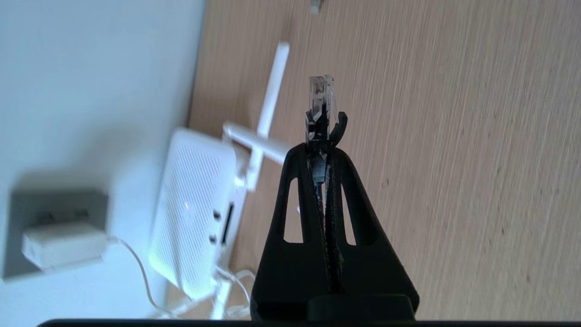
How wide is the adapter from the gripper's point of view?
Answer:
1.8 in or so.
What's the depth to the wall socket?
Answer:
11.7 in from the camera.
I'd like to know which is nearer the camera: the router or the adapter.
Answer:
The adapter.
